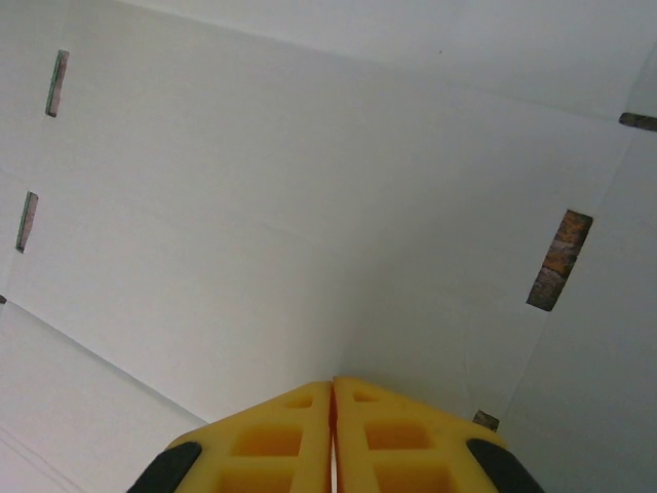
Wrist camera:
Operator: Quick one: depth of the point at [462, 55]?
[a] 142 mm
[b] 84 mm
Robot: [b] 84 mm
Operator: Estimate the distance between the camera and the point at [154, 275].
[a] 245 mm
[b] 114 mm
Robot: [b] 114 mm
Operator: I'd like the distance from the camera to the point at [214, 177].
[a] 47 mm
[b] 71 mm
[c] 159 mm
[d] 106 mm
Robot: [d] 106 mm
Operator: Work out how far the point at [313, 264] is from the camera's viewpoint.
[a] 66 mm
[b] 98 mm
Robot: [b] 98 mm
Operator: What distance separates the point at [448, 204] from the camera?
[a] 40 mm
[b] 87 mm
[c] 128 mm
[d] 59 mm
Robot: [b] 87 mm
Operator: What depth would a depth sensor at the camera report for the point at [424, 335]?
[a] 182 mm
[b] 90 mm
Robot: [b] 90 mm
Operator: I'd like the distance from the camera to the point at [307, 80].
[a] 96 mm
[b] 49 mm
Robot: [a] 96 mm
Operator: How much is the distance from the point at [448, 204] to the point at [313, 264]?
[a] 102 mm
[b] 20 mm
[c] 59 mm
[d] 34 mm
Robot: [d] 34 mm
